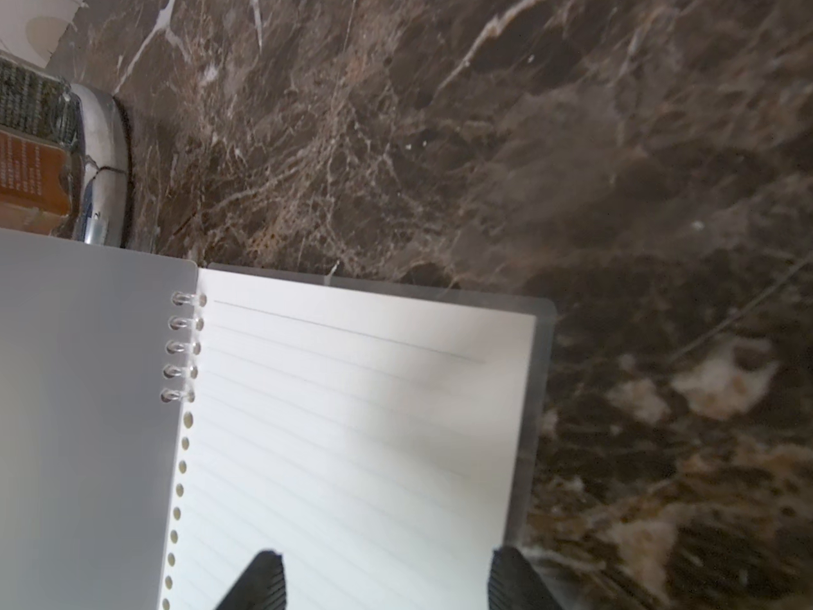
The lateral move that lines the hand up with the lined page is 1.3 cm left.
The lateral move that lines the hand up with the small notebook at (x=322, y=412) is 2.2 cm left.
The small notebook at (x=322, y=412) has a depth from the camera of 14.4 cm.
